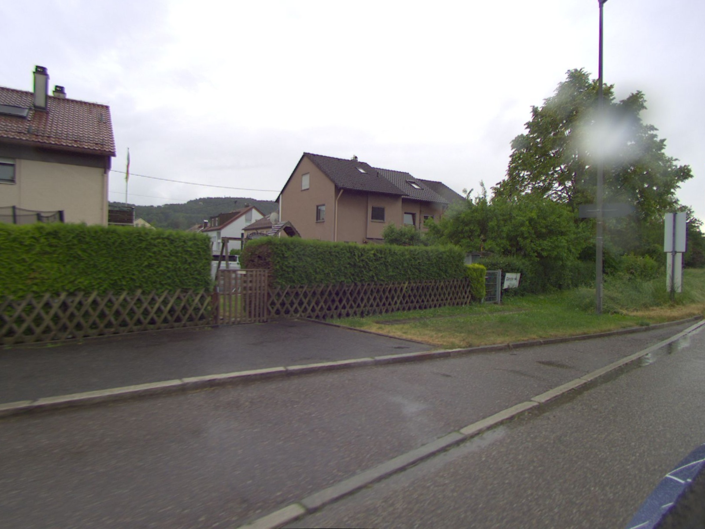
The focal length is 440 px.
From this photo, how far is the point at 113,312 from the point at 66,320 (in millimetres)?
636

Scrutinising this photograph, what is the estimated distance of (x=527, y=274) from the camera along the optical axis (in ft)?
50.6

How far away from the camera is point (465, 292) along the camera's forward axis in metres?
13.6

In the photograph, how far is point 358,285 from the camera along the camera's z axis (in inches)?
400

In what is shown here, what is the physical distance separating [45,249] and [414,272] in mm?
8177

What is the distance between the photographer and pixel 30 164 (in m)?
16.9

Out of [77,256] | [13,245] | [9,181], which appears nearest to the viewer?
[13,245]

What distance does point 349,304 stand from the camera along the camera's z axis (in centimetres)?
993

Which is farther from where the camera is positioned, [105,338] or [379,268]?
[379,268]

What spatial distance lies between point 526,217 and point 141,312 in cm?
1339

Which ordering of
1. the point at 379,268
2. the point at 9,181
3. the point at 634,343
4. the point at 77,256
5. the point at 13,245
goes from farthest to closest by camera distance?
1. the point at 9,181
2. the point at 379,268
3. the point at 634,343
4. the point at 77,256
5. the point at 13,245

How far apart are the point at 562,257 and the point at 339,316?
1033 centimetres

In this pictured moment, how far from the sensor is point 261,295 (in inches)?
334

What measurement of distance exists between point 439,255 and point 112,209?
56.6ft

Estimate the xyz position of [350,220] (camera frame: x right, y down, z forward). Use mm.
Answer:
(-226, -3142, 32250)

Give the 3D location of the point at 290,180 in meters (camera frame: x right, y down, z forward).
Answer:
(-5.45, -7.09, 37.86)

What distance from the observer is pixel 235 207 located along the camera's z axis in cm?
7496

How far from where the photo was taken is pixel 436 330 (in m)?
8.28

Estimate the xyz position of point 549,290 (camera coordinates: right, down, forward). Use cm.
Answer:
(754, 97, 1731)

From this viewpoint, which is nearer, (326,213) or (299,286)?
(299,286)

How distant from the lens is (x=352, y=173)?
34.2 meters

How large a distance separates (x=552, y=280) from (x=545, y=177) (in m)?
9.22

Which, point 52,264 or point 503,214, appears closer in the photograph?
point 52,264
